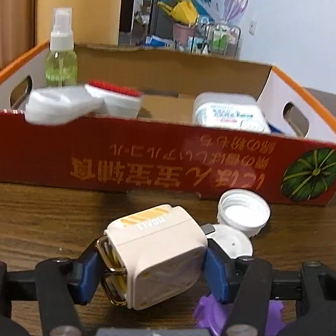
1. Of the cardboard box at column 116, row 160 and the cream charger cube at column 156, row 257, which is a longer way from the camera?
cardboard box
2. Does the cream charger cube at column 156, row 257 have a width larger than 90 mm? Return a boolean.
false
